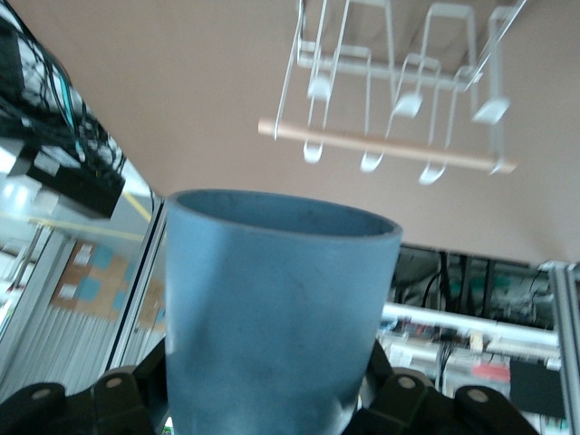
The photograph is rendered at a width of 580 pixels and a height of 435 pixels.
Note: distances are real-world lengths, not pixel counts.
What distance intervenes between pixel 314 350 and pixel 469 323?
2.236 metres

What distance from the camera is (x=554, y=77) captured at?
43.6cm

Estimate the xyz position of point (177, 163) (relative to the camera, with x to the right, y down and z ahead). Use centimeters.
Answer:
(-27.1, -13.6, 82.3)

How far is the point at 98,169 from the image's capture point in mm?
855

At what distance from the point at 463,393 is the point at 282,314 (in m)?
0.060

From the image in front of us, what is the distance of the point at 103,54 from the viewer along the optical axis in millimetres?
538

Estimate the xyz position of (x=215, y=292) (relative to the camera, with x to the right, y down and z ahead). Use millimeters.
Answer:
(-21, 19, 96)

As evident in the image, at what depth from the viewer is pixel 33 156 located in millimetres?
783

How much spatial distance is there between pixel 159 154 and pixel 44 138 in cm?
22.5

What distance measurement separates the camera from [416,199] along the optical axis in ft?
2.560

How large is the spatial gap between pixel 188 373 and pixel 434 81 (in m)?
0.486

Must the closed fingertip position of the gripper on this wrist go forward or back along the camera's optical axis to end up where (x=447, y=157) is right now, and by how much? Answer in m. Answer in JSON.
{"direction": "forward", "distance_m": 0.171}

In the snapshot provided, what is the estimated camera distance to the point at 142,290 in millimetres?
946

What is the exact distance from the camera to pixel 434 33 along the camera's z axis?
0.410 metres

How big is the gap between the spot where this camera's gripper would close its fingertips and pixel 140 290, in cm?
88.4

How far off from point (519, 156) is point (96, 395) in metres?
0.670

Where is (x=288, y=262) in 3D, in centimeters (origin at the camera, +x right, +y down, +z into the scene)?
(-0.1, 1.0, 8.9)

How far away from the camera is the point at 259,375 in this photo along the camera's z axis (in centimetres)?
9.8

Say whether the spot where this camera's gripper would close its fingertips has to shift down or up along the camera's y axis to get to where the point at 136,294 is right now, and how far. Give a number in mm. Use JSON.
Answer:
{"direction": "down", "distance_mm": 132}

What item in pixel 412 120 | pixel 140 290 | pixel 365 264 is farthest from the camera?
pixel 140 290

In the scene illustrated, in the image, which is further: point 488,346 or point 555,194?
point 488,346

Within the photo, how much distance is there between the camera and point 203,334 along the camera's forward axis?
0.332 feet

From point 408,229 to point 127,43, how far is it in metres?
0.747

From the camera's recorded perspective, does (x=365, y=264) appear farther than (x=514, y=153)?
No

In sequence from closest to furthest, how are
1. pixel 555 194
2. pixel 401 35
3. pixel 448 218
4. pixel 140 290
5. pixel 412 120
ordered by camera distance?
pixel 401 35, pixel 412 120, pixel 555 194, pixel 448 218, pixel 140 290

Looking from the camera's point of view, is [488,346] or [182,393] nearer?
[182,393]

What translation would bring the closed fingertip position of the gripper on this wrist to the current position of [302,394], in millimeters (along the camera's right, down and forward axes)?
(13, -12, -63)
